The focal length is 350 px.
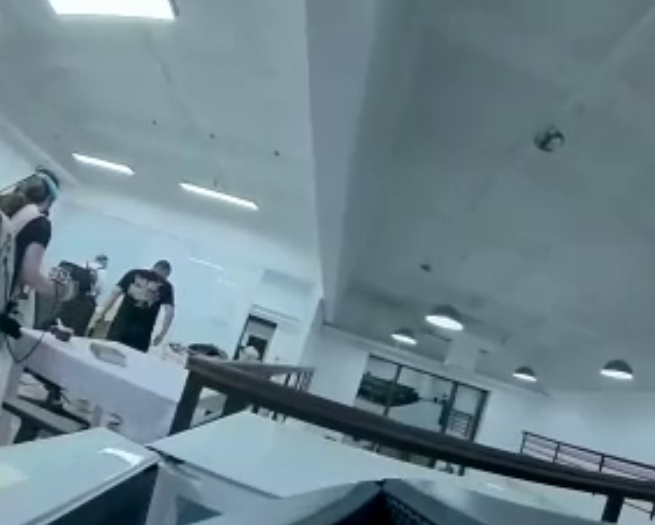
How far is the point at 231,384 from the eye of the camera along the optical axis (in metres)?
0.947

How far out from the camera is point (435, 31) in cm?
217.9

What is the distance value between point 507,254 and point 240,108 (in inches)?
133.13

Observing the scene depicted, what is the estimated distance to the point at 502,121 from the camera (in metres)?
2.540

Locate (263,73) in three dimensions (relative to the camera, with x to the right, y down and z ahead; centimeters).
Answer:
(-60.1, -174.0, 310.9)

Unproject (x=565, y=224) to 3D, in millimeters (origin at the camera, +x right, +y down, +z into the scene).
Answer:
(2352, -451, 3062)

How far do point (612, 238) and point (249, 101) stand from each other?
391.0 cm

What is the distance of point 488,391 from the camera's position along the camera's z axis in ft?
16.819

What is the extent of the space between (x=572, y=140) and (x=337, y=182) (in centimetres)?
193.6

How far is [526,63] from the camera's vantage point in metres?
2.077

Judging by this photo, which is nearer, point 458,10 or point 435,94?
point 458,10

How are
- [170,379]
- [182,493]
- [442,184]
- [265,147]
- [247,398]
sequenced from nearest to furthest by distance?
[182,493], [247,398], [170,379], [442,184], [265,147]

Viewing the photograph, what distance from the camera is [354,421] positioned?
0.901 metres

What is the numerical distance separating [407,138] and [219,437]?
3.187 meters

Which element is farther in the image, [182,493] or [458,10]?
[458,10]

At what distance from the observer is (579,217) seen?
2.918 meters

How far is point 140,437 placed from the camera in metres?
1.317

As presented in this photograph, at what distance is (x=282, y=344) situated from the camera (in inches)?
189.52

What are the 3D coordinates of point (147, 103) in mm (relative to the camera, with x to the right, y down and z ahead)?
(-2095, -1880, 3844)

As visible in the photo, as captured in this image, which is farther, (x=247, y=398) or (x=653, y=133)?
(x=653, y=133)

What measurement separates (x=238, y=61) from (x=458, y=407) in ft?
17.793

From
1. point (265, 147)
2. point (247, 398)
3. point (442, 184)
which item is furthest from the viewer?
point (265, 147)

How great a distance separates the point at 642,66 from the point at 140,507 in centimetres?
296.7
